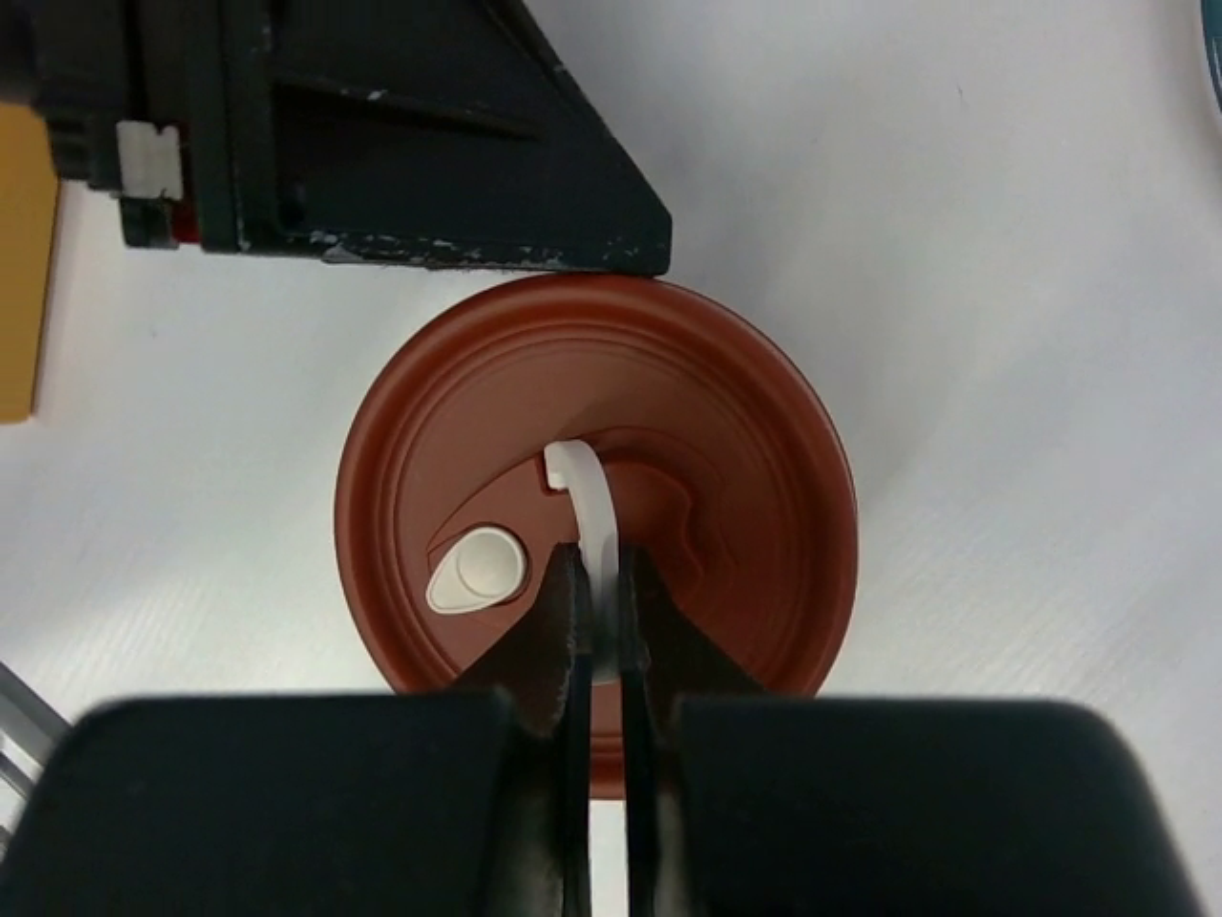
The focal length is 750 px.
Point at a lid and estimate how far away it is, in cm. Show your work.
Position in the image: (711, 434)
Endpoints: (338, 482), (850, 485)
Size in pixels = sqrt((850 - 338)**2 + (485 - 482)**2) = 512 px
Actual size ~ 10.7 cm
Distance from the camera = focal length * actual size / size in pixels = 750 * 10.7 / 512 = 15.7 cm
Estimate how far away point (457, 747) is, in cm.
3.3
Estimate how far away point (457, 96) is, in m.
0.121
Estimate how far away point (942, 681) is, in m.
0.207
